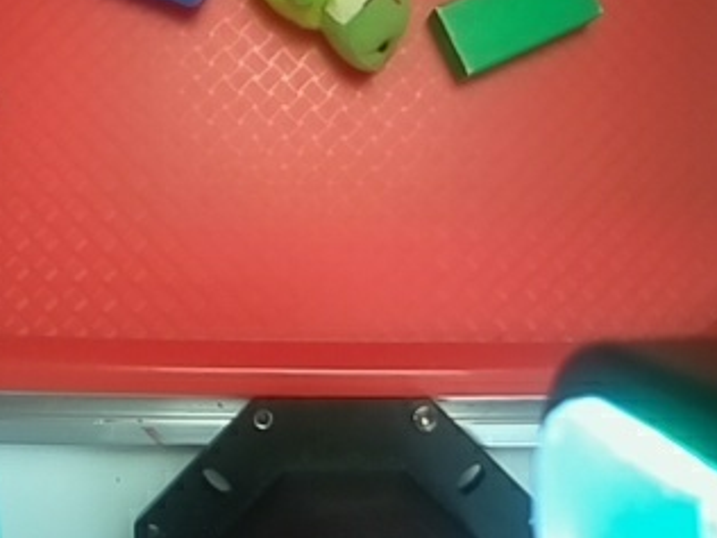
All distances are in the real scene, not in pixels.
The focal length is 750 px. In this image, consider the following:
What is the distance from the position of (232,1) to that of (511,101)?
0.118 meters

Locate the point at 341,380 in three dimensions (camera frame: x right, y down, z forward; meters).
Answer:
(-0.006, 0.041, 0.285)

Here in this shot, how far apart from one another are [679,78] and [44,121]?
10.12 inches

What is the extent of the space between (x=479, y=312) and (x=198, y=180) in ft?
0.397

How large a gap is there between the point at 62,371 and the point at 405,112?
16.5 centimetres

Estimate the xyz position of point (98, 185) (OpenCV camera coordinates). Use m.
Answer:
(-0.100, -0.032, 0.281)

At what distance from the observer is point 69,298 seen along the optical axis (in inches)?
11.06

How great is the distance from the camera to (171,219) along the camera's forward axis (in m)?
0.285

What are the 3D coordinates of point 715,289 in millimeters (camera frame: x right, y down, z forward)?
(144, 8, 313)

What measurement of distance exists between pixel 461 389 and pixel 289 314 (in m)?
0.071

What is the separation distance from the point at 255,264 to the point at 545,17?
14.8cm

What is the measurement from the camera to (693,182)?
312 mm

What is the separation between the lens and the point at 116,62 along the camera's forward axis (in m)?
0.281

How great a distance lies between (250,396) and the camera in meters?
0.285

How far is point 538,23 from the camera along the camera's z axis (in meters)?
0.290

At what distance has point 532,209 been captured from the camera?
0.303 metres

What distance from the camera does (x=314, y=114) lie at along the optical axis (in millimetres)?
291

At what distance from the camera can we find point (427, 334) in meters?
0.299
